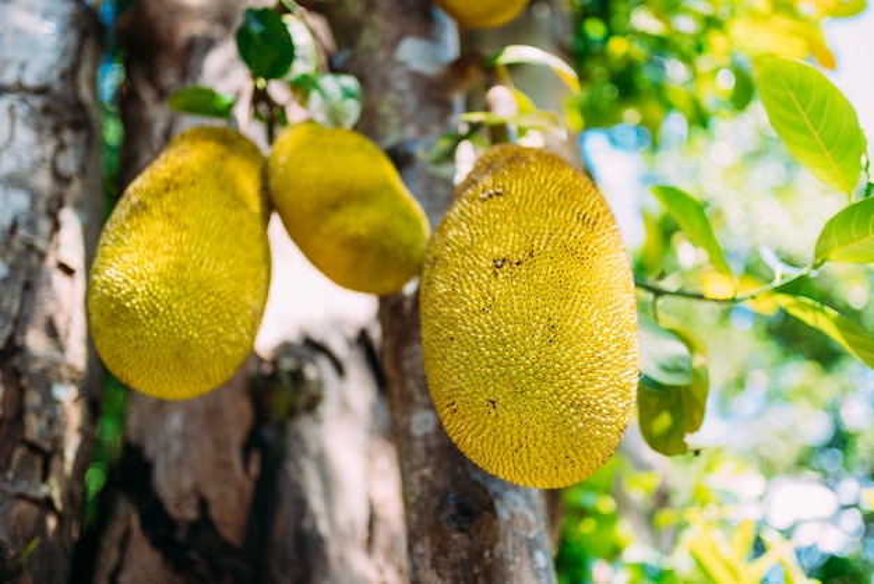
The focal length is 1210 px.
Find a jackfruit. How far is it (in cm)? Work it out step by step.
Position in the image: (531, 320)
Edge pixels: (517, 147), (545, 488)
Span in the image = √((545 − 517)² + (488 − 147)²) = 342 px
True span ≈ 31.2 cm
Depth = focal length × true span ÷ span in the image = 1210 × 31.2 ÷ 342 = 110.4 cm
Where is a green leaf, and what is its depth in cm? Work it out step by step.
Position in the image: (813, 120)
Edge pixels: (769, 59), (856, 182)
Span in the image = √((856 − 769)² + (182 − 59)²) = 151 px
True span ≈ 15.0 cm
Depth = focal length × true span ÷ span in the image = 1210 × 15.0 ÷ 151 = 120.2 cm
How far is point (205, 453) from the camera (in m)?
1.548
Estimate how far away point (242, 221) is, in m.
1.315
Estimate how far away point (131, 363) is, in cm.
119.4
